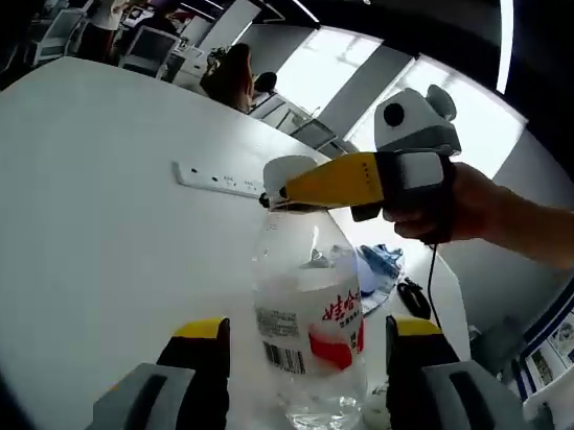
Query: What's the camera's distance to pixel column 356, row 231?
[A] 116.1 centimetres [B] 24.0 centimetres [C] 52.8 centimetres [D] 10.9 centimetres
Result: [C]
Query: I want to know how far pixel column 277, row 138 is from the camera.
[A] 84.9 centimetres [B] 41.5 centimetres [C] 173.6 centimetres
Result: [A]
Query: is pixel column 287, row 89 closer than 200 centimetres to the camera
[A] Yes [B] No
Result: [B]
